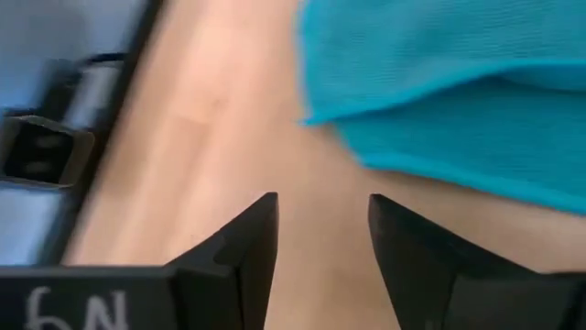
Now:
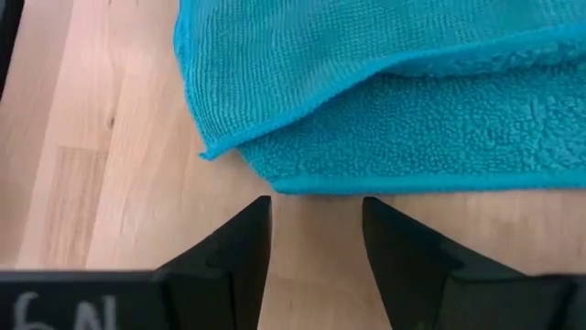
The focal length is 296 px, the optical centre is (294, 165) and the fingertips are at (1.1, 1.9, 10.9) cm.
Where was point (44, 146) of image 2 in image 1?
[167, 115]
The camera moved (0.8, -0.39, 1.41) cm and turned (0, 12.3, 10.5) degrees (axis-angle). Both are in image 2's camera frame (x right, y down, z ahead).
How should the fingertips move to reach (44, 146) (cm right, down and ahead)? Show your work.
In image 1: (167, 115)
Lens distortion: small, but the shift is too small to rely on once the turn is undone
Depth ~ 16.8 cm
Right of the camera ~ -14.4 cm
Down from the camera ~ -1.1 cm
From the fingertips = (right, down, depth) - fingertips = (-14.4, -1.1, 16.8) - (1.1, 1.9, 10.9) = (-15.5, -3.0, 5.9) cm
Would the fingertips close on that exact spot? no
